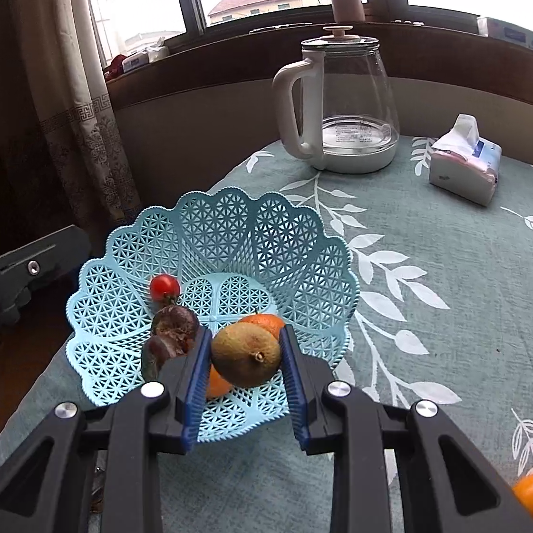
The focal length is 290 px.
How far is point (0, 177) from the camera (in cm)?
104.1
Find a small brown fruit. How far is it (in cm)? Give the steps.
Location: (244, 352)
Opposite edges: (218, 332), (272, 375)
Apparent size = √((272 − 218)² + (375 − 332)²) = 69 px
True size ≈ 2.7 cm
Depth = focal length × true size ÷ apparent size = 290 × 2.7 ÷ 69 = 11.3 cm
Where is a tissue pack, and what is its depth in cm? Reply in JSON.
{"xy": [463, 160], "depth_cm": 27.3}
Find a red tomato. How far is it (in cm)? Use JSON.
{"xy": [165, 287], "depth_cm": 24.1}
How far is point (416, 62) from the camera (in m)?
0.396
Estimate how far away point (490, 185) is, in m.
0.253
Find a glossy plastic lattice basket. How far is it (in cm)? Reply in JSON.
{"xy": [241, 255], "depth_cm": 27.5}
